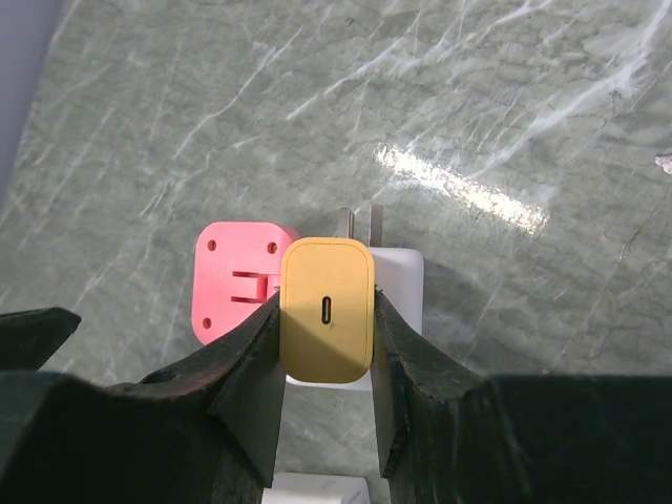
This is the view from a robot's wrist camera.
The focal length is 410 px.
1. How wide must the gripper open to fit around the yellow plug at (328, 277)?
2.8 cm
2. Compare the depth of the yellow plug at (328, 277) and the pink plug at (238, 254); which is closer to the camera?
the yellow plug
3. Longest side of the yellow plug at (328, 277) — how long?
4.4 cm
